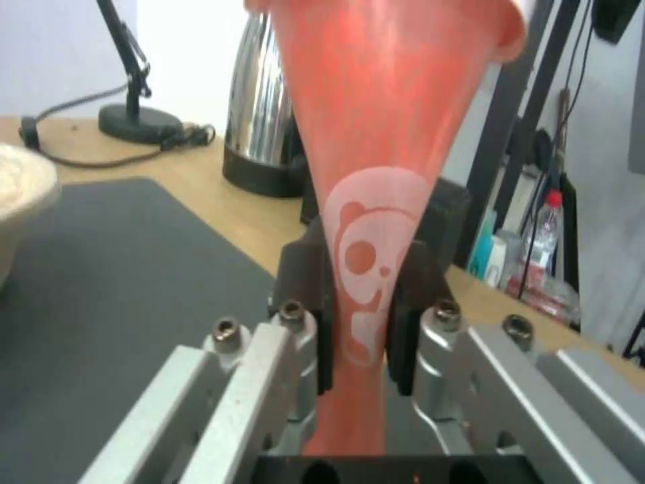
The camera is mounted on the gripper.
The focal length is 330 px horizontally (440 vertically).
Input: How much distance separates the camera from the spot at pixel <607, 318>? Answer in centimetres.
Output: Estimated at 218.3 centimetres.
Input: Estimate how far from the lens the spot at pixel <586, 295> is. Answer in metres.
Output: About 2.218 metres.
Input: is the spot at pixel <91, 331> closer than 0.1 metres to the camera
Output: no
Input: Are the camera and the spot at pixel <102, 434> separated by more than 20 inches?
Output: no
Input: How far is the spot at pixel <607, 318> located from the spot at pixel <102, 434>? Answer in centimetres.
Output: Somewhere around 287.2 centimetres.
